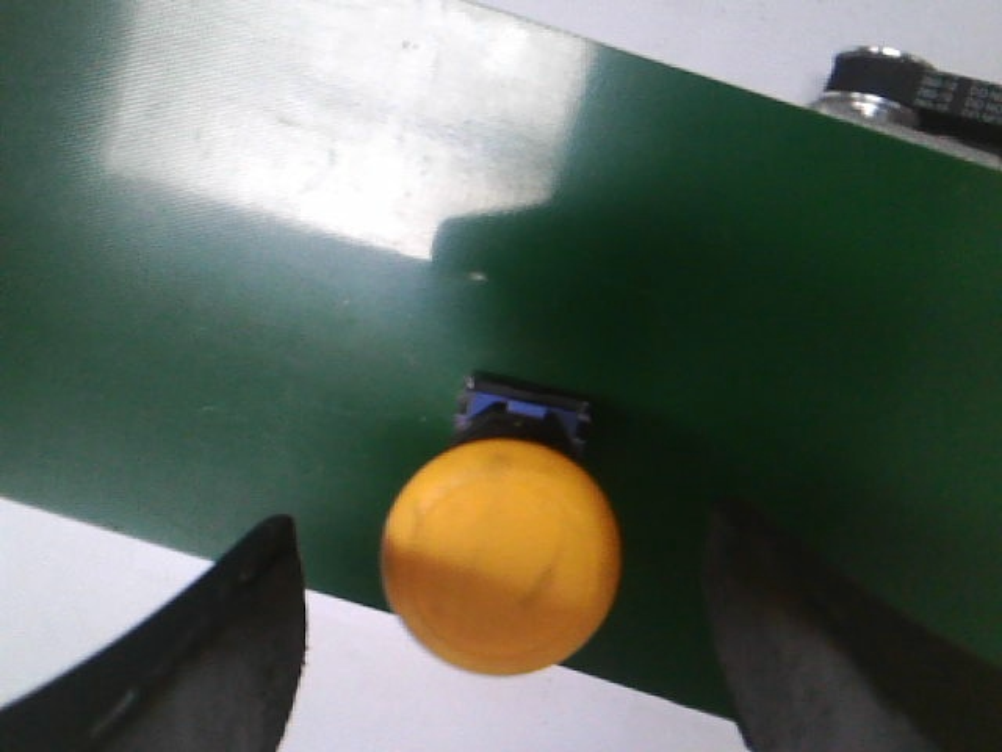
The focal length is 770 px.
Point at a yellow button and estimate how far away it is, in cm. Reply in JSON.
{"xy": [498, 536], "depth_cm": 11.7}
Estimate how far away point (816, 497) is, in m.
0.192
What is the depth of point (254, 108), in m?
0.184
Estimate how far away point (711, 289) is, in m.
0.186
